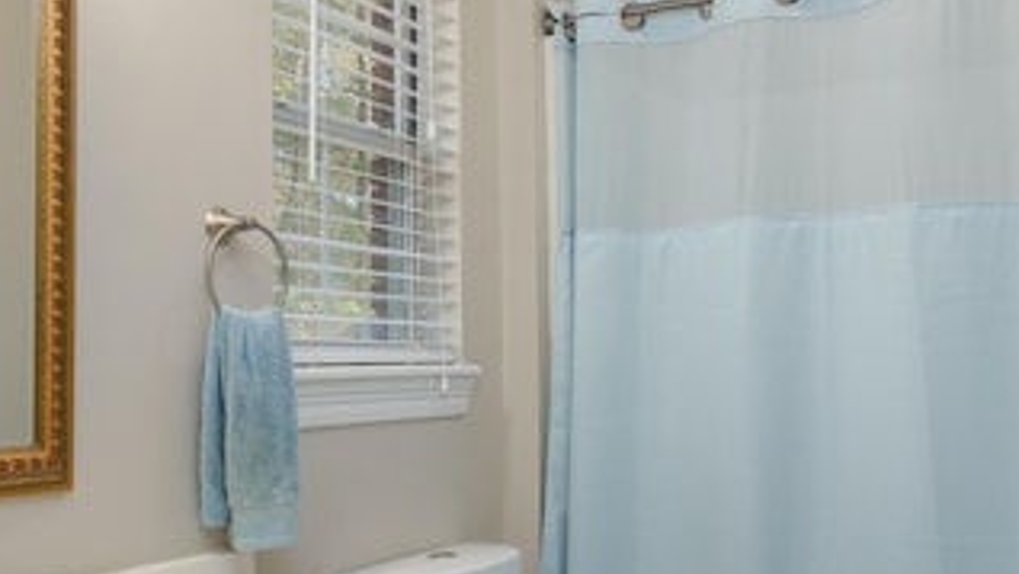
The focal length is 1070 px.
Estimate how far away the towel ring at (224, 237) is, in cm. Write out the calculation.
Opposite edges: (216, 208), (216, 308)
Physical size ≈ 14.3 cm
Apparent size = 308 - 208 = 100 px
Depth = focal length · physical size / apparent size = 1070 · 14.3 / 100 = 153.0 cm
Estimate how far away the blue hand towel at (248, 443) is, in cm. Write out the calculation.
Opposite edges: (248, 309), (248, 552)
Physical size ≈ 33.8 cm
Apparent size = 552 - 309 = 243 px
Depth = focal length · physical size / apparent size = 1070 · 33.8 / 243 = 148.8 cm
